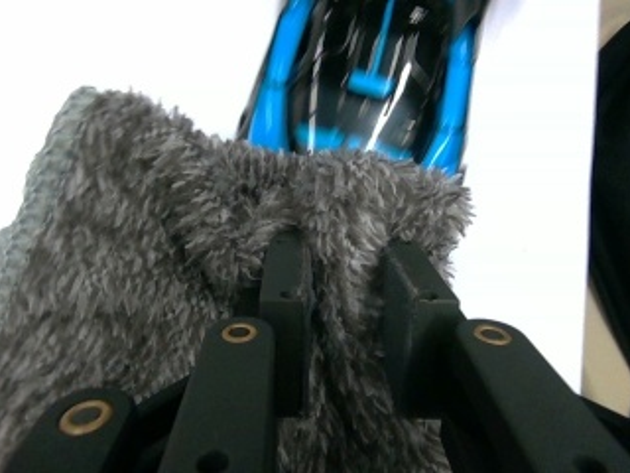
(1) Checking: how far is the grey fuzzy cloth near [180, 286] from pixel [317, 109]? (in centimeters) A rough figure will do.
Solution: about 7 cm
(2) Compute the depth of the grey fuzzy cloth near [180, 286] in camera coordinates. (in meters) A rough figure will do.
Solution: about 0.09 m
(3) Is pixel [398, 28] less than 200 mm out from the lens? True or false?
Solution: true
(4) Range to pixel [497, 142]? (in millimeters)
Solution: about 154 mm
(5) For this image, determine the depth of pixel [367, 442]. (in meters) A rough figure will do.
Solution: about 0.09 m
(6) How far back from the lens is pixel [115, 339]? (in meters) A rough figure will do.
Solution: about 0.09 m
